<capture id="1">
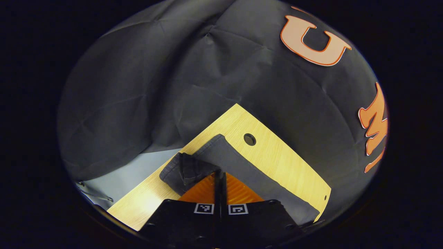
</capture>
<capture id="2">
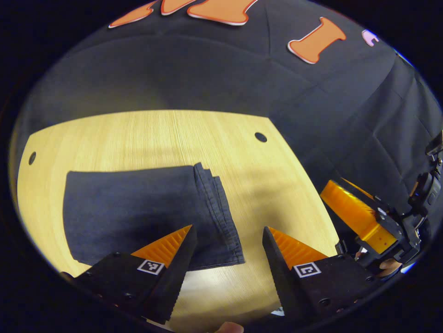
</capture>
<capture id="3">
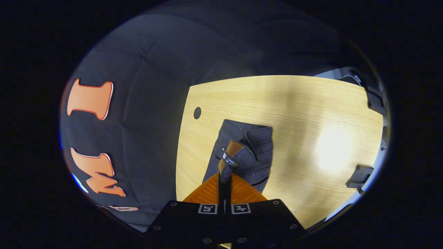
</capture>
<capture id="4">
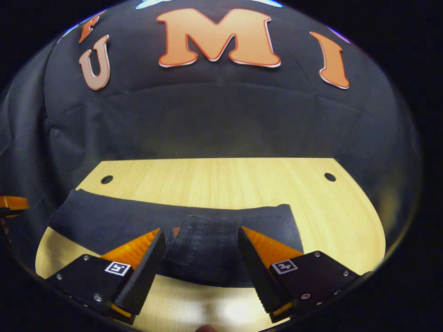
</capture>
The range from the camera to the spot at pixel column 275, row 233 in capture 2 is 11.8 centimeters.
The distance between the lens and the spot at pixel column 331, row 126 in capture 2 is 51.8 centimeters.
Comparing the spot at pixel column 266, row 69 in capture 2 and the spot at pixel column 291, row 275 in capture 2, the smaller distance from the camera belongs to the spot at pixel column 291, row 275 in capture 2.
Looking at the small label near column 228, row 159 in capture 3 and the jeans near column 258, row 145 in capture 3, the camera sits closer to the small label.
